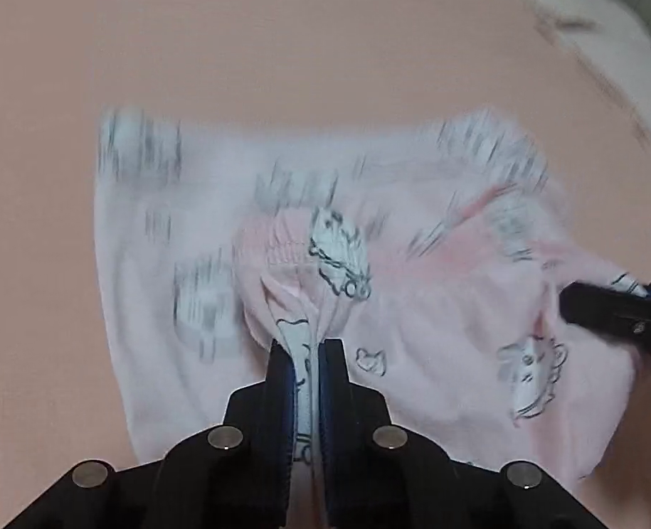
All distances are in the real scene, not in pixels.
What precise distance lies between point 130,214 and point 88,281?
0.04m

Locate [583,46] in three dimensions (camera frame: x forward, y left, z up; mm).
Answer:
(572, -430, 346)

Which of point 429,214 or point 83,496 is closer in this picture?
point 83,496

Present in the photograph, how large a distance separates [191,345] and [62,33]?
0.24 m

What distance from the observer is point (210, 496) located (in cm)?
6.8

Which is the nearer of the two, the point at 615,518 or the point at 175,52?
the point at 615,518

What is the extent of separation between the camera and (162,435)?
0.464ft

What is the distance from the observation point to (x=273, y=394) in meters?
0.10

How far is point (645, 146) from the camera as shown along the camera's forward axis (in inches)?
19.23

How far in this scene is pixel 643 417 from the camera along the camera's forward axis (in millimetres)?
226

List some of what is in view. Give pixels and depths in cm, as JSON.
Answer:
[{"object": "pink bed sheet", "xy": [40, 121], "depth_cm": 20.1}, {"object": "pink printed garment", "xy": [382, 291], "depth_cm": 19.9}]

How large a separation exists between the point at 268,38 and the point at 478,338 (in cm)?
25.6

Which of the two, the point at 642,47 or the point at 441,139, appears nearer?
the point at 441,139

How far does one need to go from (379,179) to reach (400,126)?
0.06m

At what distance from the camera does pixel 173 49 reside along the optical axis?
262 mm

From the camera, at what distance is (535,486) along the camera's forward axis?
0.228 ft

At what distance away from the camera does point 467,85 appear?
36.2cm

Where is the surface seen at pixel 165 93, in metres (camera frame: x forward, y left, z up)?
(0.240, 0.096, 0.102)
